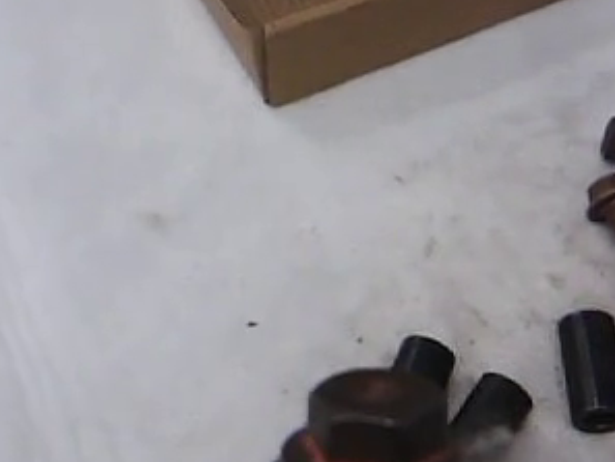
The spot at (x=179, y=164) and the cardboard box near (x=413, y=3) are 10 cm apart.
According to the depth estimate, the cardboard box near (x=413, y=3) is 37 cm from the camera.
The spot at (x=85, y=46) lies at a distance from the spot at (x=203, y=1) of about 5 cm.
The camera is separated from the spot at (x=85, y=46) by 41 cm.
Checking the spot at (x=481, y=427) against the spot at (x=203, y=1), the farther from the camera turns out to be the spot at (x=203, y=1).
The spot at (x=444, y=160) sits 37 cm from the camera.
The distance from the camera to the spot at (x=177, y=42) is 41 cm.
